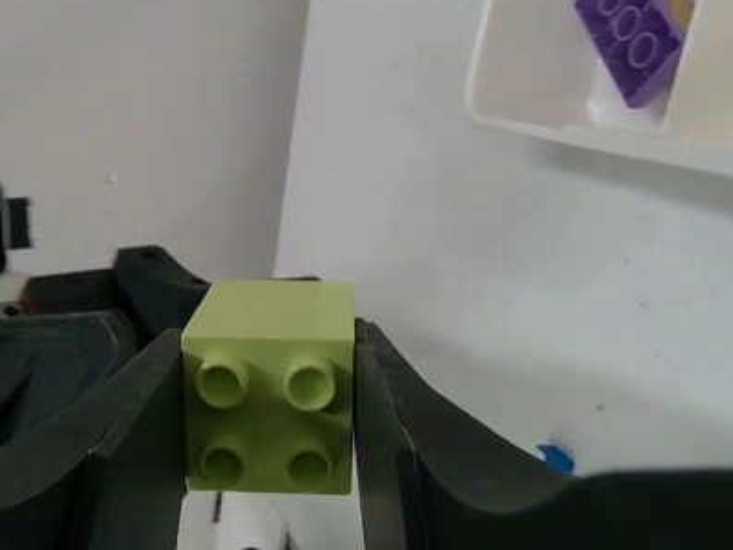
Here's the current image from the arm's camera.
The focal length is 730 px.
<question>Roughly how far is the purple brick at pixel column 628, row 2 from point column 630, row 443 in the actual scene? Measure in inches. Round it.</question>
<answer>About 7 in, straight-line.</answer>
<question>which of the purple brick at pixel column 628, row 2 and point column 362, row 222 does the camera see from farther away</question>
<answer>Point column 362, row 222 is the more distant one.</answer>
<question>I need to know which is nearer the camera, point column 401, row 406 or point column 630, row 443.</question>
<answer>I'd say point column 401, row 406.</answer>
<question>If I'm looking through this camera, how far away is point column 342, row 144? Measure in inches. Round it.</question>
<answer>I'd say 24 in.</answer>
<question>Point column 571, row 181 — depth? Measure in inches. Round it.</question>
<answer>Its depth is about 14 in.</answer>
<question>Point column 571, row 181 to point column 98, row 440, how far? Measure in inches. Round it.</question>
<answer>~12 in</answer>
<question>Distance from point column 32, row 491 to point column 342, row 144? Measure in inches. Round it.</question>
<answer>Best guess: 22 in.</answer>
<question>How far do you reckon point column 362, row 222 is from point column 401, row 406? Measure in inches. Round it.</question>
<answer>Approximately 18 in.</answer>
